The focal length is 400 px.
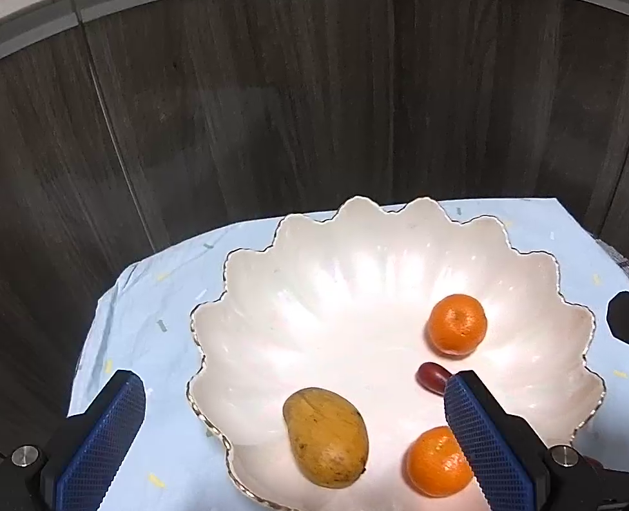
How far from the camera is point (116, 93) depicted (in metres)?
0.343

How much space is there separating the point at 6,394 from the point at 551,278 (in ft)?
2.083

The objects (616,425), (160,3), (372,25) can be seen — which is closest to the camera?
(616,425)

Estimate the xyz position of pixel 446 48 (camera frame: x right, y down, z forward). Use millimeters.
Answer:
(191, -295, 487)

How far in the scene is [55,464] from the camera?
0.061 meters

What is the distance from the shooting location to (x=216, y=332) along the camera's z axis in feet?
0.872

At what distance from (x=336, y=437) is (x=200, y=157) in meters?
0.356

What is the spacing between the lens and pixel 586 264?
0.353 metres

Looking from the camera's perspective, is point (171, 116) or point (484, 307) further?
point (171, 116)

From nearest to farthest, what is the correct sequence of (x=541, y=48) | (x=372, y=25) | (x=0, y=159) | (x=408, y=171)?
(x=0, y=159) → (x=541, y=48) → (x=372, y=25) → (x=408, y=171)

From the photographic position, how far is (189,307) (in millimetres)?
351

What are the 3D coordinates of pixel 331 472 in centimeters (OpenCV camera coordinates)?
(1.1, 12.4, 20.3)

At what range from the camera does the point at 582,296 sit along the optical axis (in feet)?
1.075

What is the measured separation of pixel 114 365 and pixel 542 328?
35.3 cm

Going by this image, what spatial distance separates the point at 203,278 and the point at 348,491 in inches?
9.59

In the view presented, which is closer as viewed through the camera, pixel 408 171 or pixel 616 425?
pixel 616 425

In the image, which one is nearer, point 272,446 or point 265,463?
point 265,463

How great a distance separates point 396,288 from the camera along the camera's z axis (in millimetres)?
343

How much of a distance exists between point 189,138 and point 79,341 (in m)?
0.297

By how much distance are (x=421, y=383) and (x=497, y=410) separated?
203 mm

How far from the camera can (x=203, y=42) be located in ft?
1.236

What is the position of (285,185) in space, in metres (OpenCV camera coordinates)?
(-0.042, -0.100, 0.562)

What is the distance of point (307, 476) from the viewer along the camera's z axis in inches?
8.34
